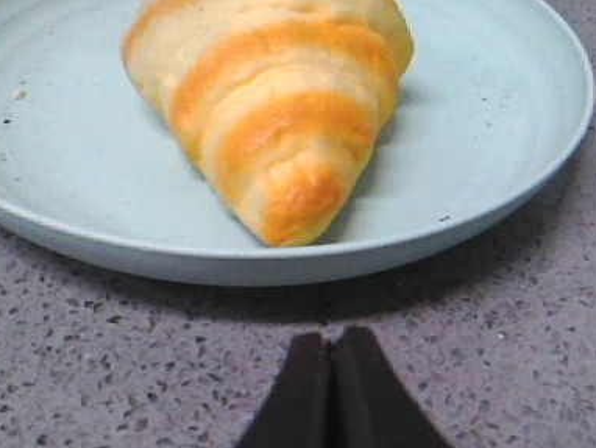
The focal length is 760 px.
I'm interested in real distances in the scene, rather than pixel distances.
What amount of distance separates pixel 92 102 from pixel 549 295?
0.482 feet

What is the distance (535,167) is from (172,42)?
0.105m

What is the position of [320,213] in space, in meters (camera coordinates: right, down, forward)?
(0.005, -0.003, 0.184)

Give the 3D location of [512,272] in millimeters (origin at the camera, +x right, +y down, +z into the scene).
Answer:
(55, 12, 196)

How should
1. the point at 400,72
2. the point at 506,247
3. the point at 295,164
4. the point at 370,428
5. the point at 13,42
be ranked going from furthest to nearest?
the point at 13,42 → the point at 400,72 → the point at 506,247 → the point at 295,164 → the point at 370,428

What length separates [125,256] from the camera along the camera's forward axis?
159mm

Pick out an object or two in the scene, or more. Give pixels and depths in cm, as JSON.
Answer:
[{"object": "pale green plate", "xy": [487, 152], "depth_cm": 22.8}, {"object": "bread", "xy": [269, 81], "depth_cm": 19.1}]

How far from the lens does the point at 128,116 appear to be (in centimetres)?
23.5

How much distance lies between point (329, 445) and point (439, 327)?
9.6 centimetres

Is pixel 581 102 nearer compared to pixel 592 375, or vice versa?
pixel 592 375

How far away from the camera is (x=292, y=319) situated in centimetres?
18.0

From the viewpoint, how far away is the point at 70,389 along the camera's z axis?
6.41 inches

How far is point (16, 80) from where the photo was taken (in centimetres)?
24.2

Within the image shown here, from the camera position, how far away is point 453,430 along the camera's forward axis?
16.0cm

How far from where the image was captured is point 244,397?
0.535ft

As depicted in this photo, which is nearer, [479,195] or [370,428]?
[370,428]

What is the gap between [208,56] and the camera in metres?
0.198

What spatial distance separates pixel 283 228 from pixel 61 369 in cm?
5.7
